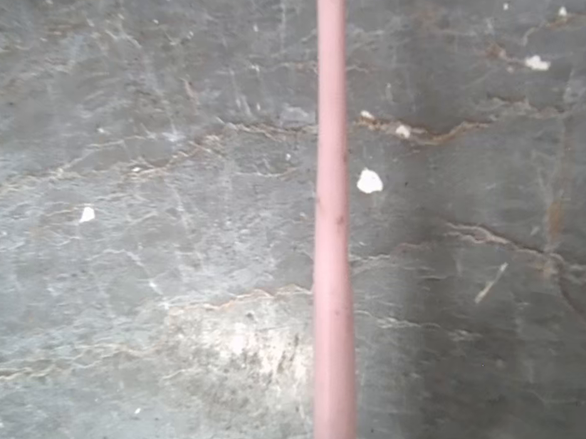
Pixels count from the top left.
In three-dimensional space, how far apart are point (x=434, y=166) and point (x=438, y=427) in cm? No need to be exact. Format: JSON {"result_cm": 8}
How far from point (x=502, y=15) is point (x=74, y=371) in cm? No need to be exact. Format: JSON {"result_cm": 18}
Check whether the distance from the camera to point (x=434, y=166) exceeds 6.2 cm. Format: JSON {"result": true}
